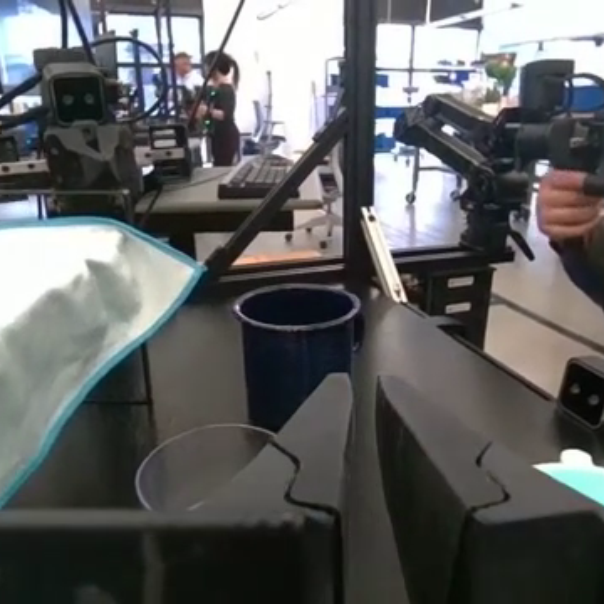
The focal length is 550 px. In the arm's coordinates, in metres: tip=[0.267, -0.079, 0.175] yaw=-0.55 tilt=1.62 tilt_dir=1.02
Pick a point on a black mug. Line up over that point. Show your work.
Black mug: at (312, 343)
Where the gripper would land: below the picture
Offset right in the picture ≈ -0.013 m
Offset up in the picture ≈ 0.274 m
Picture right, in the arm's axes = (cos(yaw), sin(yaw)) = (cos(-0.55), sin(-0.55)) = (0.853, -0.523)
Picture up, in the arm's axes = (-sin(yaw), cos(yaw)) = (0.523, 0.853)
Move = offset right × picture right + offset up × picture up = -0.013 × (0.853, -0.523) + 0.274 × (0.523, 0.853) = (0.132, 0.241) m
Goal = tip + move = (0.267, -0.079) + (0.132, 0.241) = (0.399, 0.162) m
Distance to move = √(0.132² + 0.241²) = 0.275 m
Lined up before moving (within 0.02 m)? 0.275 ≥ 0.02, so no
